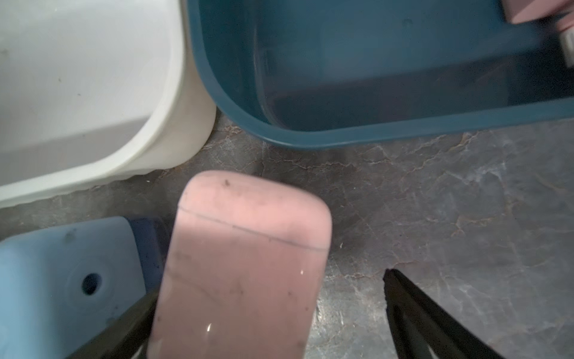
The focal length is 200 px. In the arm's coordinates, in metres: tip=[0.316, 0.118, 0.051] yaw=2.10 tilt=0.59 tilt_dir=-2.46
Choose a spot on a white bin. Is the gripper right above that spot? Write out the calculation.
White bin: at (108, 106)
Where the gripper would land: (290, 261)
Gap right in the image ≈ -0.141 m
Gap up in the image ≈ 0.105 m
Image right, in the arm's axes = (cos(yaw), sin(yaw)) = (cos(2.10), sin(2.10)) = (-0.505, 0.863)
Image up, in the arm's axes = (-sin(yaw), cos(yaw)) = (-0.863, -0.505)
Move = gap right * image right + gap up * image up = -0.141 * (-0.505, 0.863) + 0.105 * (-0.863, -0.505) = (-0.019, -0.175) m
Target = tip + move = (0.316, 0.118) + (-0.019, -0.175) = (0.297, -0.057) m
Length of the move = sqrt((-0.019)^2 + (-0.175)^2) = 0.176 m
Lined up (within 0.02 m)? 0.176 >= 0.02, so no
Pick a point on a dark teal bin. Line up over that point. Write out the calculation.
Dark teal bin: at (320, 72)
Where the gripper would land: (290, 261)
Gap right in the image ≈ 0.022 m
Gap up in the image ≈ 0.123 m
Image right, in the arm's axes = (cos(yaw), sin(yaw)) = (cos(2.10), sin(2.10)) = (-0.505, 0.863)
Image up, in the arm's axes = (-sin(yaw), cos(yaw)) = (-0.863, -0.505)
Move = gap right * image right + gap up * image up = 0.022 * (-0.505, 0.863) + 0.123 * (-0.863, -0.505) = (-0.117, -0.043) m
Target = tip + move = (0.316, 0.118) + (-0.117, -0.043) = (0.199, 0.075) m
Length of the move = sqrt((-0.117)^2 + (-0.043)^2) = 0.125 m
Already lined up (within 0.02 m)? 0.125 >= 0.02, so no
